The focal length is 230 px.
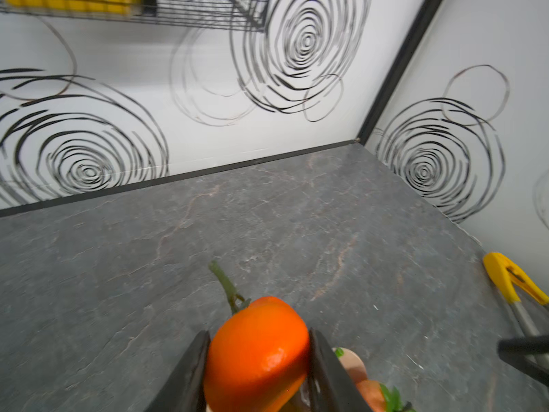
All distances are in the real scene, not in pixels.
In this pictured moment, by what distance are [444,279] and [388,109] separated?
47.5cm

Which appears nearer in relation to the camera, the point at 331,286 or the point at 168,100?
the point at 331,286

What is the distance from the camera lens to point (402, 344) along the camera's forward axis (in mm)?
363

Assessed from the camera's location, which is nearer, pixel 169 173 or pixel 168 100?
pixel 168 100

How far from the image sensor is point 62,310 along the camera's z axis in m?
0.291

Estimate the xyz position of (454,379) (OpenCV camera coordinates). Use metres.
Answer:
(0.259, 0.236, 0.347)

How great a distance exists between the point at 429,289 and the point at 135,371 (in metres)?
0.489

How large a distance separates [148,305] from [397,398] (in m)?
0.320

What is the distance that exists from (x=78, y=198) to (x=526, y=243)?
92.5 cm

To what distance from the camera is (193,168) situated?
1.786ft

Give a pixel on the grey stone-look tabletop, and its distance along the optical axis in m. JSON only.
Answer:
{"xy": [289, 214], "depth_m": 0.491}

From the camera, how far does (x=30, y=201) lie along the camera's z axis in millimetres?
402

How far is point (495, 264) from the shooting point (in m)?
0.485

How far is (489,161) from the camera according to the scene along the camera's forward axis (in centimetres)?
55.2

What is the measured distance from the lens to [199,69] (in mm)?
422

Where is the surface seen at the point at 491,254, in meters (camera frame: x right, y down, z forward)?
(0.440, 0.092, 0.497)

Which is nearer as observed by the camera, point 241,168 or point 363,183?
point 241,168

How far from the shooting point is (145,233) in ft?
1.285
